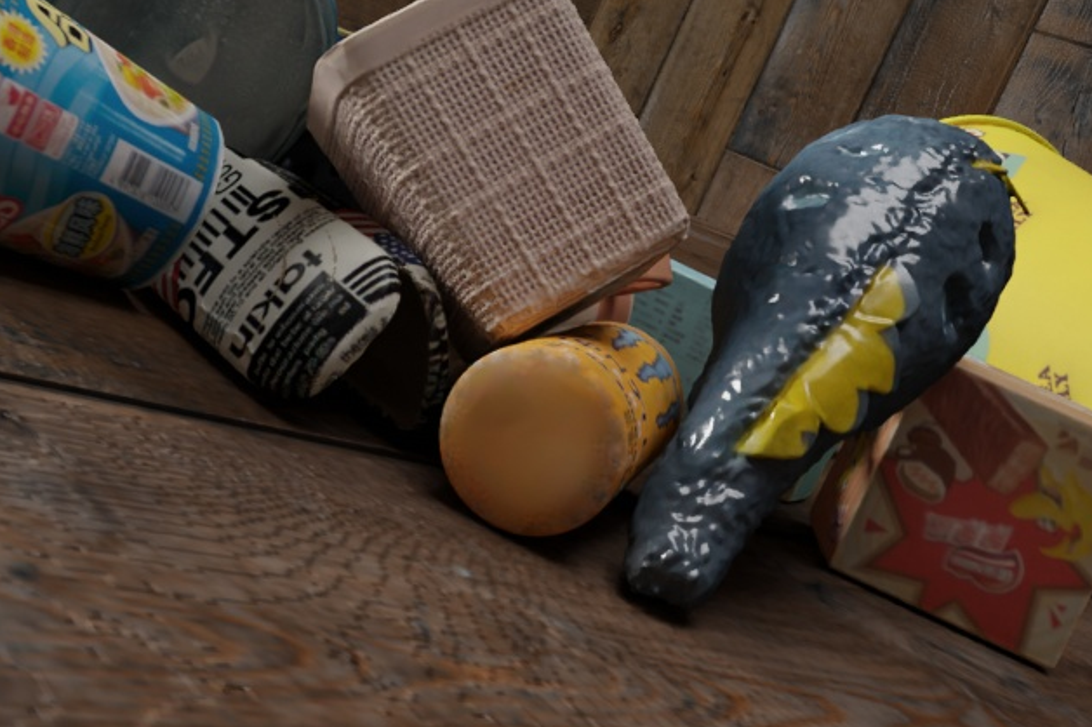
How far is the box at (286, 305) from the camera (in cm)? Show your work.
Edges: (192, 232), (450, 386)
Physical size ~ 10.8 cm
Size in the image = sqrt((450 - 192)**2 + (386 - 232)**2) = 300 px
Focal length ~ 1600 px
Distance = focal length * physical size / size in the image = 1600 * 10.8 / 300 = 57.6 cm
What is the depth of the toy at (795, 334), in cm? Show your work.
Edges: (1011, 187), (623, 575)
Physical size ~ 20.5 cm
Size in the image = sqrt((1011 - 623)**2 + (575 - 187)**2) = 549 px
Distance = focal length * physical size / size in the image = 1600 * 20.5 / 549 = 59.7 cm
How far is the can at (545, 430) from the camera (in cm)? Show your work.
Edges: (439, 422), (678, 422)
Physical size ~ 8.1 cm
Size in the image = 678 - 439 = 239 px
Distance = focal length * physical size / size in the image = 1600 * 8.1 / 239 = 54.2 cm
